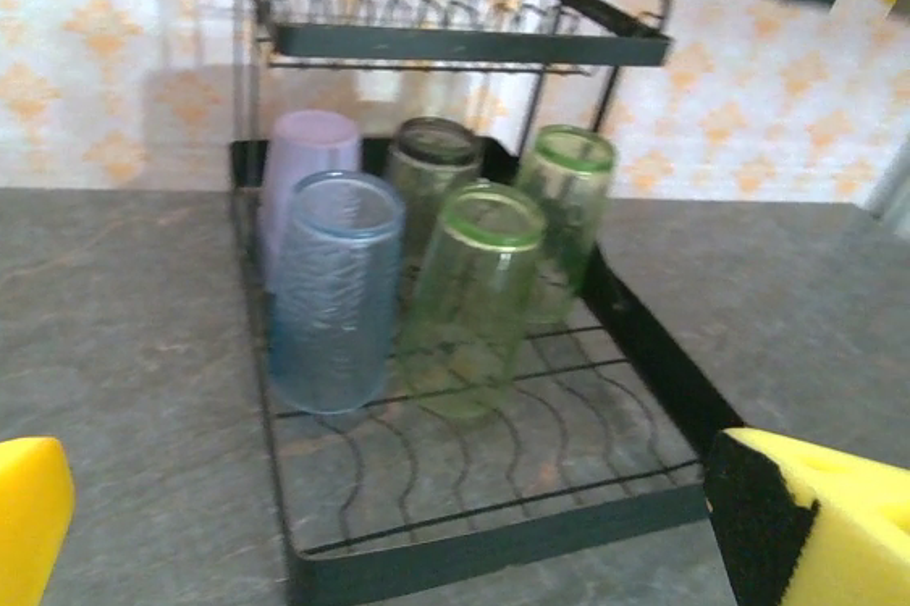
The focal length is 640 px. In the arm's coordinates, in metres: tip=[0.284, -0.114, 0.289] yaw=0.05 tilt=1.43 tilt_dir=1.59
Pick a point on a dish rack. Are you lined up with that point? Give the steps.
Dish rack: at (401, 501)
Going straight down, the gripper lands: below the picture
Offset right in the picture ≈ 0.044 m
Offset up in the picture ≈ 0.161 m
Picture right, in the arm's axes = (cos(yaw), sin(yaw)) = (cos(0.05), sin(0.05)) = (0.999, 0.050)
Picture up, in the arm's axes = (-sin(yaw), cos(yaw)) = (-0.050, 0.999)
Move = offset right · picture right + offset up · picture up = 0.044 · (0.999, 0.050) + 0.161 · (-0.050, 0.999) = (0.036, 0.163) m
New position = tip + move = (0.284, -0.114) + (0.036, 0.163) = (0.320, 0.049) m
Length of the move = √(0.036² + 0.163²) = 0.167 m
Lined up (within 0.02 m)? 0.167 ≥ 0.02, so no
